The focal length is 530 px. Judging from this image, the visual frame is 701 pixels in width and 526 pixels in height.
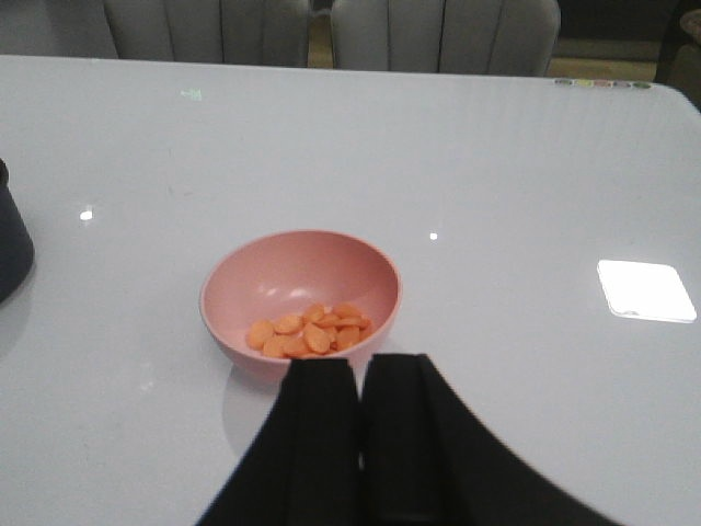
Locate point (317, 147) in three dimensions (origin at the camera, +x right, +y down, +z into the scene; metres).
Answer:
(-0.046, -0.126, 0.649)

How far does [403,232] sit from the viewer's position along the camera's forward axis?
51.0cm

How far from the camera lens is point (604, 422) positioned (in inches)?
13.73

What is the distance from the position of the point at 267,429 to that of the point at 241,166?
55.0 cm

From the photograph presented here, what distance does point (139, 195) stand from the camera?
0.567m

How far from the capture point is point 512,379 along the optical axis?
1.232 feet

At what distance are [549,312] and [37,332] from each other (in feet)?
1.301

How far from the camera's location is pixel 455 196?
22.06 inches

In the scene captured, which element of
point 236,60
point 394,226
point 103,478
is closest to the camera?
point 103,478

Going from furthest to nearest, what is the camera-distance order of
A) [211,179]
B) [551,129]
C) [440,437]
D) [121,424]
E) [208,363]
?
[551,129] → [211,179] → [208,363] → [121,424] → [440,437]

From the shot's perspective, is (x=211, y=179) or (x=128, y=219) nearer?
(x=128, y=219)

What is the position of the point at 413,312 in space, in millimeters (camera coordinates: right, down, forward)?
(47, 49, 424)

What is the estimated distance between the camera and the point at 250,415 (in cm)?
35.3

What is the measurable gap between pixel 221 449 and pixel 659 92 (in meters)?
0.766

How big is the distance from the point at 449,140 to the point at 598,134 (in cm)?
18.6

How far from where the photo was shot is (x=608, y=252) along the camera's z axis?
0.487m

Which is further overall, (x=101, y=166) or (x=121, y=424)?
(x=101, y=166)

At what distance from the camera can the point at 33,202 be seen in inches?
21.90

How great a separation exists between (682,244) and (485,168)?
20.9 cm

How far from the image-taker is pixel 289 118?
28.15 inches

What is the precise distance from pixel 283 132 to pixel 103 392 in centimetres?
41.0

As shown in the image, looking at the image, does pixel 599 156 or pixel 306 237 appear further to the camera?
pixel 599 156

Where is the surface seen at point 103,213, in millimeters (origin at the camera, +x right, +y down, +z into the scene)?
(-252, -38, 541)
